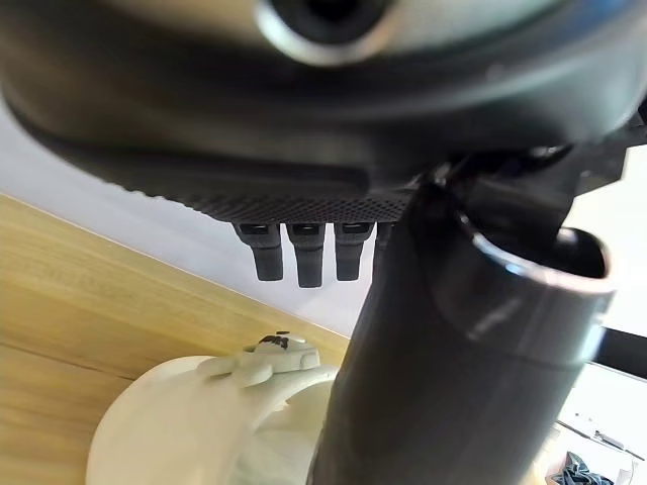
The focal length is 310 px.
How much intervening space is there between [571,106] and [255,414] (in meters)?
0.14

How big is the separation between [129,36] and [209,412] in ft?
0.47

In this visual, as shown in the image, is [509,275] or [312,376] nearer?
[509,275]

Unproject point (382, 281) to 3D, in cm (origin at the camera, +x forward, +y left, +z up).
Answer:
(6.7, -1.0, -0.6)

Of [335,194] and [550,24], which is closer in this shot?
[550,24]

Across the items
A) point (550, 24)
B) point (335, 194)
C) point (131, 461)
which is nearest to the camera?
point (550, 24)

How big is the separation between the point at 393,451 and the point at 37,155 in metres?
0.20

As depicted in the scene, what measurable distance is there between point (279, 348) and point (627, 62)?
152mm

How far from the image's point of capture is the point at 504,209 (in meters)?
0.06

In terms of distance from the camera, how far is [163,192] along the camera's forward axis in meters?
0.06

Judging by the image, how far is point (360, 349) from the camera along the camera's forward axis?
7.4 centimetres

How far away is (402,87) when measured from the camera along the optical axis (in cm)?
4.4

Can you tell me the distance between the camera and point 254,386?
14.0cm

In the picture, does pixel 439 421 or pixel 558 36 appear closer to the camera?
pixel 558 36

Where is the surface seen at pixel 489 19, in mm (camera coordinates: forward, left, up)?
(38, -19, 30)

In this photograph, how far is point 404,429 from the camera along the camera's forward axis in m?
0.07

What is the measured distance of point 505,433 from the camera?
62 mm

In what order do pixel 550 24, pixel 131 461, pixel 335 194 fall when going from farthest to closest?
pixel 131 461
pixel 335 194
pixel 550 24

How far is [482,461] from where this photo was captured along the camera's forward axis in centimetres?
6.5

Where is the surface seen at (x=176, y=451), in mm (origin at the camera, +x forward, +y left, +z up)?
(133, 70, -85)

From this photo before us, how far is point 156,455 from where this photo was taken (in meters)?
0.14

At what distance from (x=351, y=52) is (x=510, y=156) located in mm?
33
